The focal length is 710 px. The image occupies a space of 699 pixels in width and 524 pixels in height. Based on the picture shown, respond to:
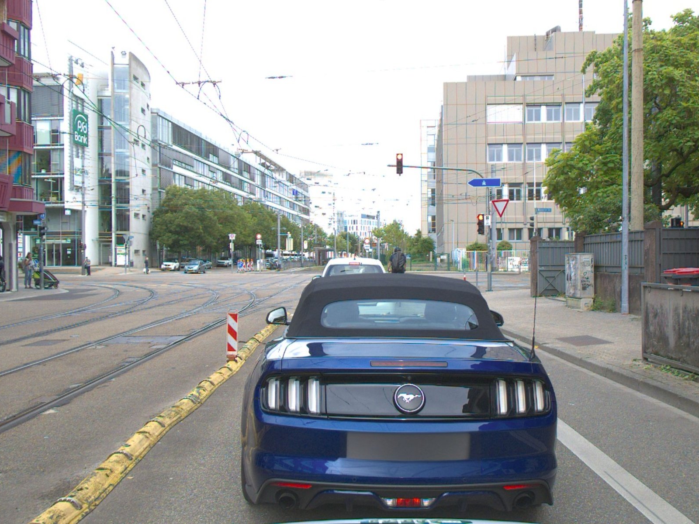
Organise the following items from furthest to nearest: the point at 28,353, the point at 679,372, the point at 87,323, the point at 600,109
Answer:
the point at 600,109, the point at 87,323, the point at 28,353, the point at 679,372

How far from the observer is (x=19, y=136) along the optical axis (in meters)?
32.0

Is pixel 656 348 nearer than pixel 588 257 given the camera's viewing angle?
Yes

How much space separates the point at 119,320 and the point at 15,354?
6115 millimetres

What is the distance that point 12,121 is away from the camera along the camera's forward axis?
94.7 ft

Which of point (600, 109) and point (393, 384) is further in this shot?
point (600, 109)

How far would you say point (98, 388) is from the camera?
8342 millimetres

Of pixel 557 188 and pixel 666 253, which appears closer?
pixel 666 253

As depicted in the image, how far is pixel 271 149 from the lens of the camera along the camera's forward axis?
25592mm

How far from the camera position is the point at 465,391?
11.8ft

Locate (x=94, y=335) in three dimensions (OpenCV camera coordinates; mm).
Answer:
(-5041, 1389, 14195)

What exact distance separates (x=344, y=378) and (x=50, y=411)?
4661mm

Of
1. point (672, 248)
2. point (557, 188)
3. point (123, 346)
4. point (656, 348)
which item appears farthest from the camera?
point (557, 188)

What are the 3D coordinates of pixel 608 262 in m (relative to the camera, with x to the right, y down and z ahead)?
(6.47, 0.01, 17.34)

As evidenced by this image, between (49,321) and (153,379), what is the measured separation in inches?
396

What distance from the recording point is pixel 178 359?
1070 cm

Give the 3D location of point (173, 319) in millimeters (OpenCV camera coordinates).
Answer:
(-4357, 1360, 17652)

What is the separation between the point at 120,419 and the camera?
267 inches

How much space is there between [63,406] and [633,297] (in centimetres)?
1254

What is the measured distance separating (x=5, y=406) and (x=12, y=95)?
93.1 ft

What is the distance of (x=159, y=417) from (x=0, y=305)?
20.6 metres

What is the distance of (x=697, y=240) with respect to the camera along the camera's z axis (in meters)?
14.5

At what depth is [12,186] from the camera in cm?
2945
